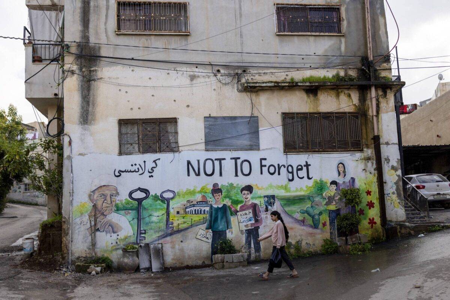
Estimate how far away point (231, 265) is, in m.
10.422
